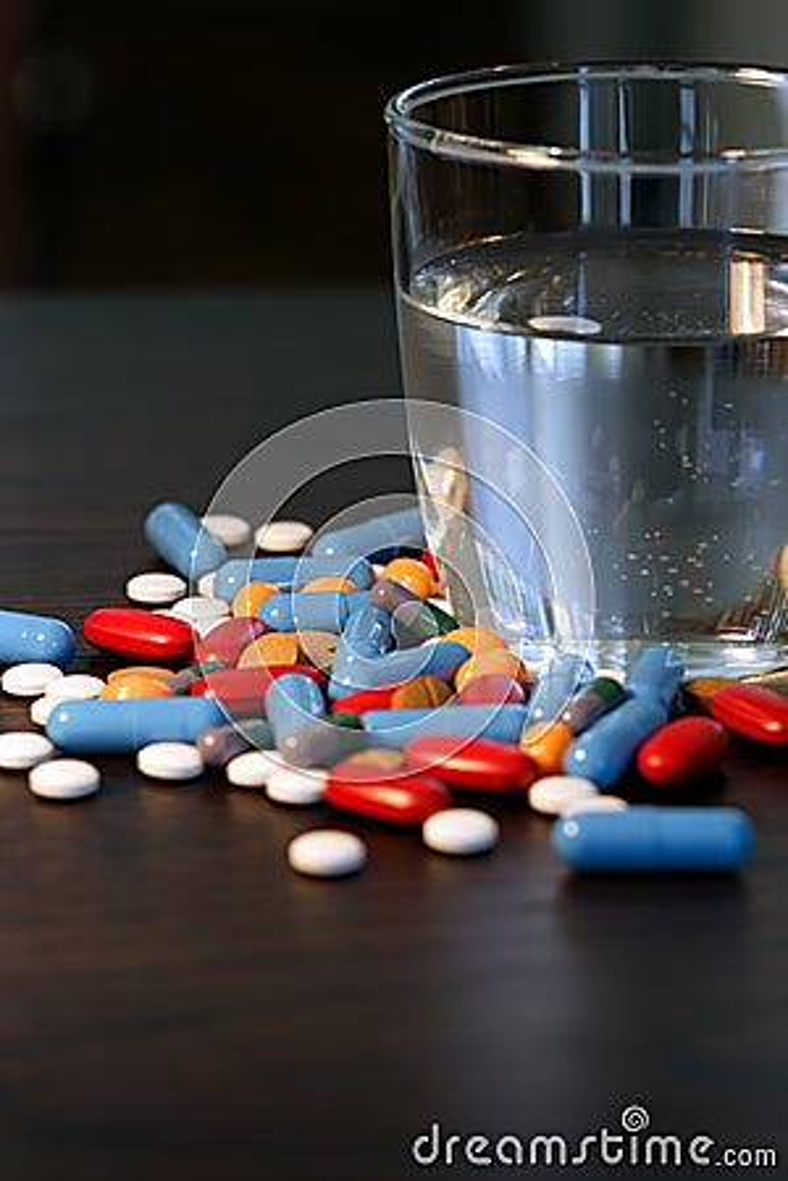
- How far is the blue capsule @ (655, 841) from where the picture was taken?
- 39.4 cm or so.
- Please tell me the depth of the round white pill @ (327, 854) as seen from the camera.
- That's 39.6 cm.
- How far would I have to move to get from the surface at (287, 473) to the red capsule @ (474, 762) in a straight line?
- Looks like 12.6 cm.
